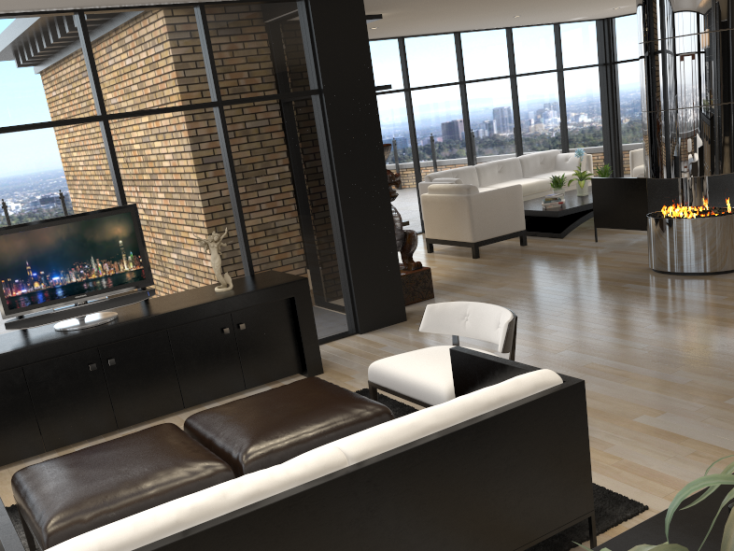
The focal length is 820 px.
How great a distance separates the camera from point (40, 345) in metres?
5.13

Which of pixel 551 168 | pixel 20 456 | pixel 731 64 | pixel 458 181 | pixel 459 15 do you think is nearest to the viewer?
pixel 20 456

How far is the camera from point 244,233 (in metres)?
6.54

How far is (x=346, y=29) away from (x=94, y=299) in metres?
2.94

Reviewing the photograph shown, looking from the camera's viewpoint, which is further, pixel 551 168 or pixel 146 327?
pixel 551 168

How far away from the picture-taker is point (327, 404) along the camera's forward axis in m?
4.05

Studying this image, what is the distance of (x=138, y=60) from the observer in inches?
239

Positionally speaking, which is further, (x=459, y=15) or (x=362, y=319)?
(x=459, y=15)

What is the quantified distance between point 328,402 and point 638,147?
1126 centimetres

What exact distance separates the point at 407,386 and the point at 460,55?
8758 mm

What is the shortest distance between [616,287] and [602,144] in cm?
717

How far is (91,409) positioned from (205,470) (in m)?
2.13

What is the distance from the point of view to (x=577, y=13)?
11949 mm

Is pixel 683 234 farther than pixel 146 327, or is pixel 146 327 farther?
pixel 683 234

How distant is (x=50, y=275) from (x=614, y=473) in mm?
3698

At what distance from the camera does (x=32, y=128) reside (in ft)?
18.7

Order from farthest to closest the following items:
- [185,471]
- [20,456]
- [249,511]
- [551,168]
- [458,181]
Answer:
[551,168], [458,181], [20,456], [185,471], [249,511]

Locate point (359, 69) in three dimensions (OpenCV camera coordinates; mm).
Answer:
(-52, -1660, 6880)

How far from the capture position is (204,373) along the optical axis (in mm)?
5775

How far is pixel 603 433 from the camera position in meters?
4.36

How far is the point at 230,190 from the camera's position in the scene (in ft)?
21.4

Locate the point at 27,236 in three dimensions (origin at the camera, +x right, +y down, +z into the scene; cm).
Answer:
(-214, -24, 533)

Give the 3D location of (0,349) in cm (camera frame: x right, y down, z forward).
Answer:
(-224, 46, 513)
